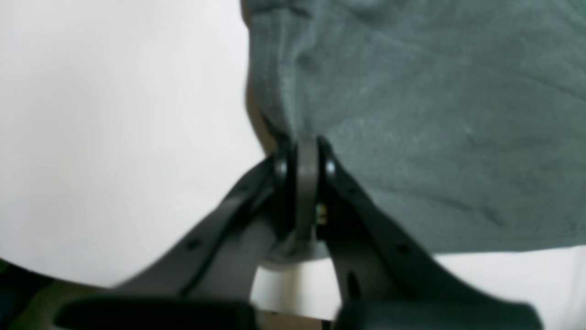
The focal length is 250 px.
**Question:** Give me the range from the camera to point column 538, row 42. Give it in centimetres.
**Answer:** 16.2

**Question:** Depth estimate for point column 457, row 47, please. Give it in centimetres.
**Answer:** 15.5

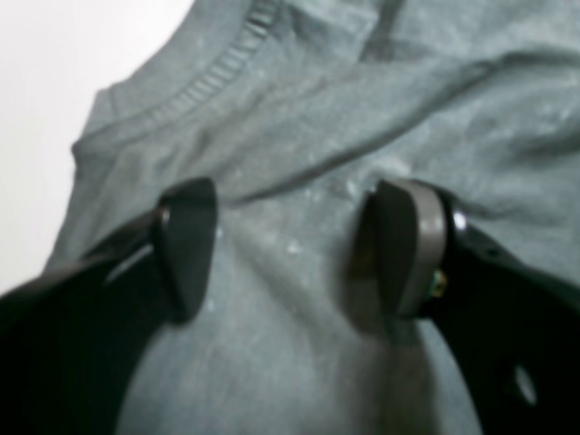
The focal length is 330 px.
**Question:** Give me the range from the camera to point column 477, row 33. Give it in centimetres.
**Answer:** 12.1

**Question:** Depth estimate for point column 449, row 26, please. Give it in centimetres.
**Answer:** 12.1

